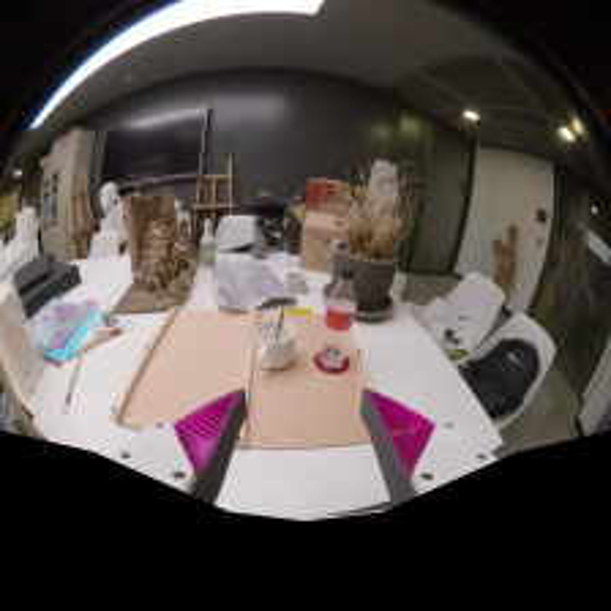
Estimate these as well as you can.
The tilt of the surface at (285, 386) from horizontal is 1 degree.
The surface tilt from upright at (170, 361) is 89 degrees.
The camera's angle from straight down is 61 degrees.
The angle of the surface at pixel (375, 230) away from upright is 41 degrees.
